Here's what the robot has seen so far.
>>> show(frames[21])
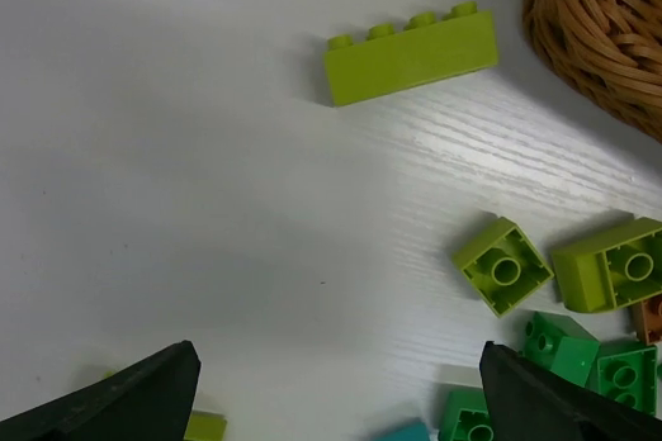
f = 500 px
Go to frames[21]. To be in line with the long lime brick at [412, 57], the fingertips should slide 1.1 inches right.
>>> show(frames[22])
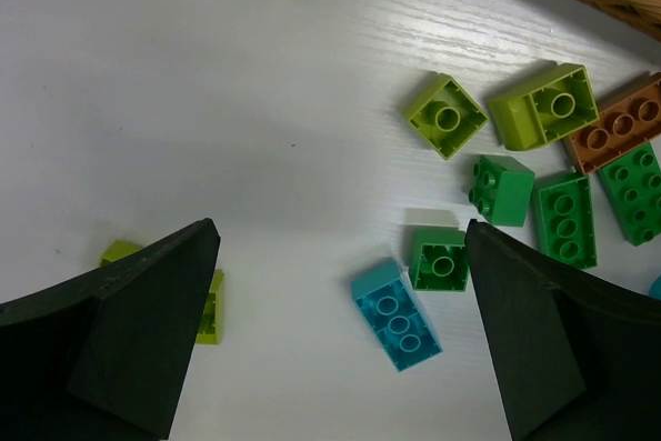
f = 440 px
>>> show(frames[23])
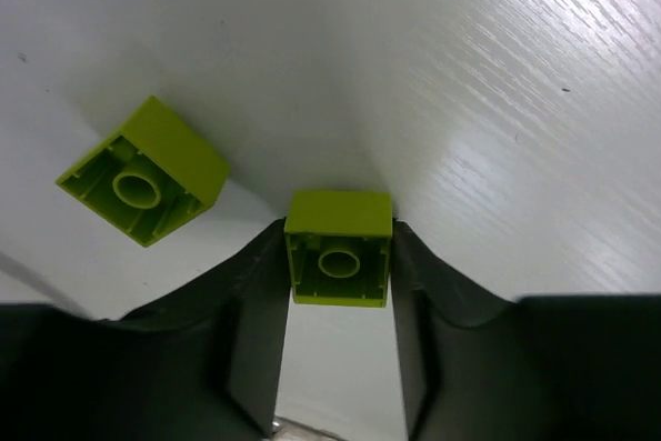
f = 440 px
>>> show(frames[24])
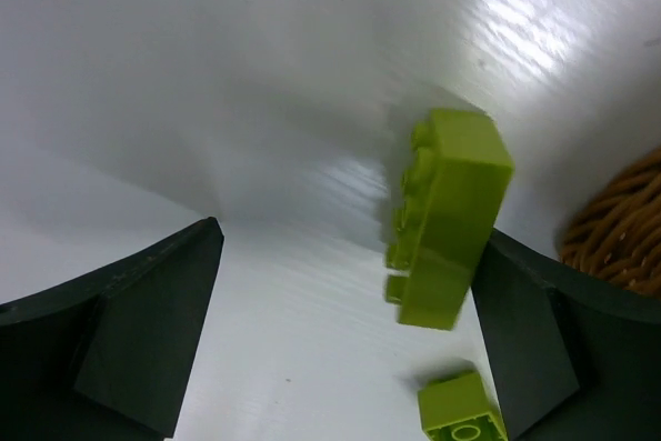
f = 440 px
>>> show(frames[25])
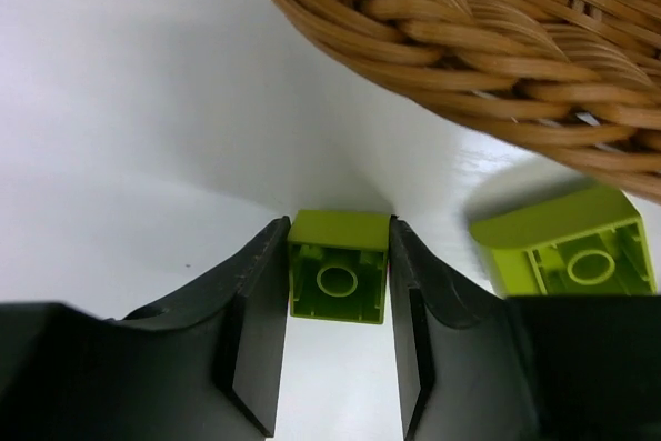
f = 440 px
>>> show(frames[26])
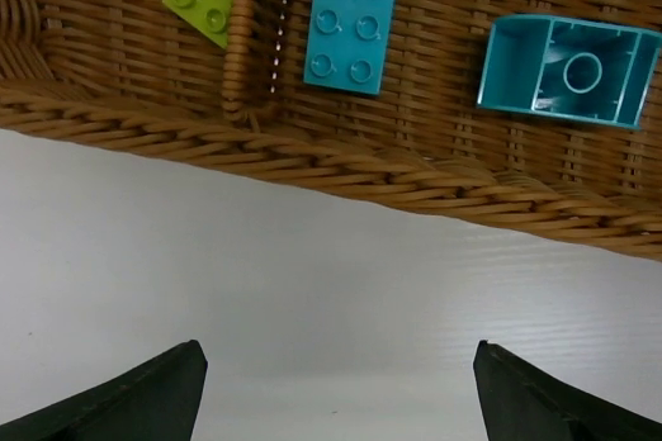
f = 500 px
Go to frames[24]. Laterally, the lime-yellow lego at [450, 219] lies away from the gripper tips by 1.2 inches right.
